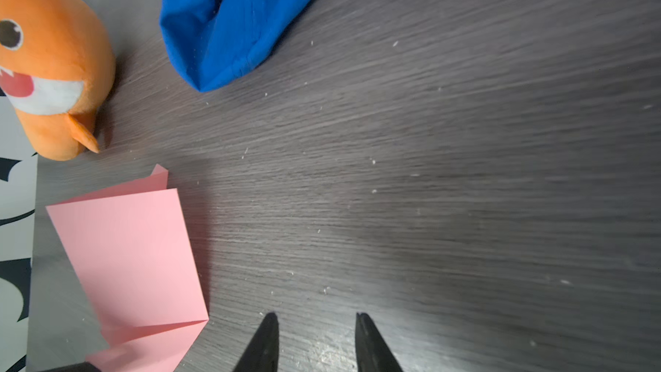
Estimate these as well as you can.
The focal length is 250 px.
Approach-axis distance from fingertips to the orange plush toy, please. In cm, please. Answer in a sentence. Ignoring sideways offset, the orange plush toy is ahead of the fingertips along the approach axis by 19.8 centimeters.
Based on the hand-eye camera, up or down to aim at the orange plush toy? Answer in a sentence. The gripper, to aim squarely at the orange plush toy, must move in the image up.
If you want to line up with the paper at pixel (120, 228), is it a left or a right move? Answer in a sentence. To center on the paper, the arm must translate left.
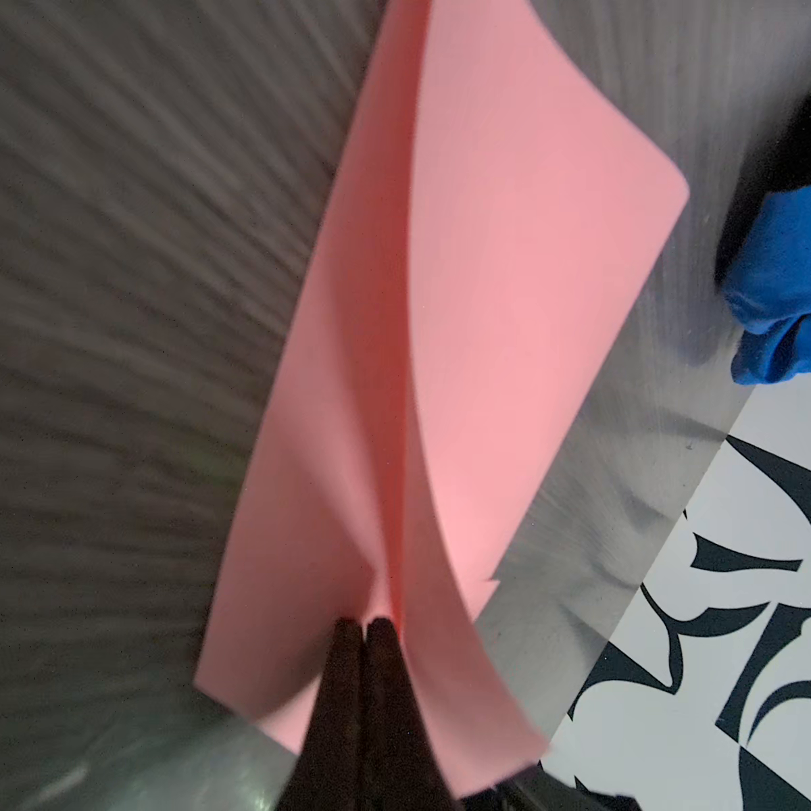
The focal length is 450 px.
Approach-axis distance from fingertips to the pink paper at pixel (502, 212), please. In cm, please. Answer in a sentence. Ignoring sideways offset, the pink paper is ahead of the fingertips along the approach axis by 1.7 centimeters.
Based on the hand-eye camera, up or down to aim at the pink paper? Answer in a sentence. The gripper, to aim squarely at the pink paper, must move in the image up.
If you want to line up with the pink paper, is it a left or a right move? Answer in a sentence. To center on the pink paper, the arm must translate right.
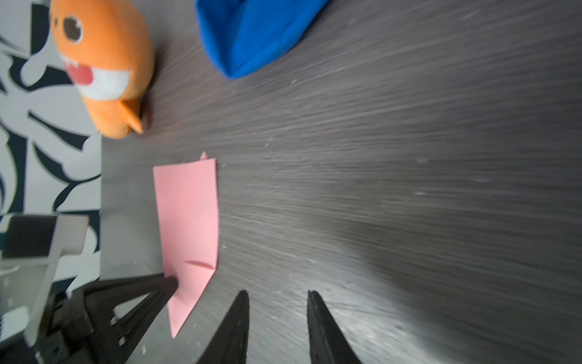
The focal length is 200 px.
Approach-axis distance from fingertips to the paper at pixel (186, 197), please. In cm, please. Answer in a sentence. Ignoring sideways offset, the paper is ahead of the fingertips along the approach axis by 14.1 centimeters.
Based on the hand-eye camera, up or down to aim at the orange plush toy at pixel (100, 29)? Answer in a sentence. The gripper, to aim squarely at the orange plush toy, must move in the image up.
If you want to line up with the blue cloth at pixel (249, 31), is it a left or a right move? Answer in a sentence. To center on the blue cloth at pixel (249, 31), the arm must translate left.
